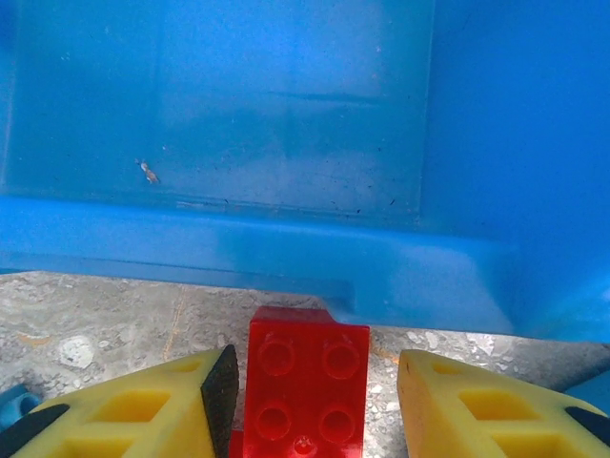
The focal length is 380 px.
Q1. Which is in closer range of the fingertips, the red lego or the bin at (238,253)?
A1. red lego

